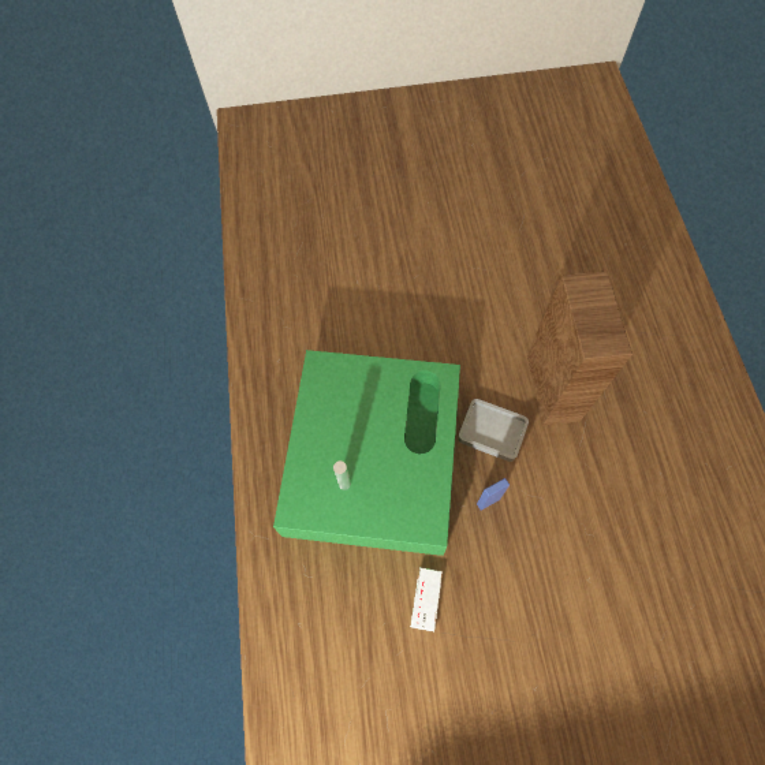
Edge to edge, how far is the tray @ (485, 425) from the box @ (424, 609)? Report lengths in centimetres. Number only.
14.3
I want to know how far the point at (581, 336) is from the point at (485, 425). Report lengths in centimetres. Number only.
18.5
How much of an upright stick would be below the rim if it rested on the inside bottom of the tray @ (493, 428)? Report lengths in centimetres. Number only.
0.8
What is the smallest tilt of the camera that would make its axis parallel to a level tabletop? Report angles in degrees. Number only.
66
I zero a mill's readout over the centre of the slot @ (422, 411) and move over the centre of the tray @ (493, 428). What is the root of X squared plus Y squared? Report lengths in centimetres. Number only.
8.3
